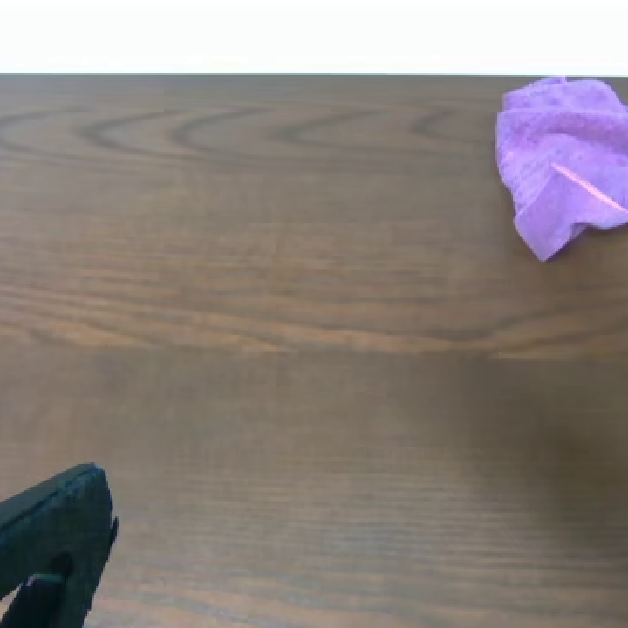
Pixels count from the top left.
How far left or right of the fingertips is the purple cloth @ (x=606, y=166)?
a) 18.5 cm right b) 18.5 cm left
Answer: a
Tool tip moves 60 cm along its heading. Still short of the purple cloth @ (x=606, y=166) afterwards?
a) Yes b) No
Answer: b
